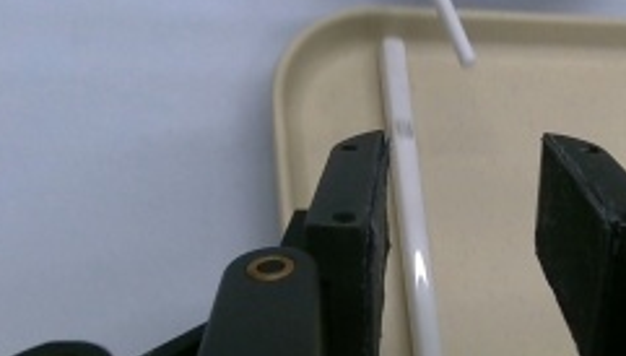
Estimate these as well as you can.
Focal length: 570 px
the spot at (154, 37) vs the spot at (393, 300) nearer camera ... The spot at (393, 300).
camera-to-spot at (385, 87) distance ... 6.4 inches.
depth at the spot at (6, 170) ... 5.8 inches.
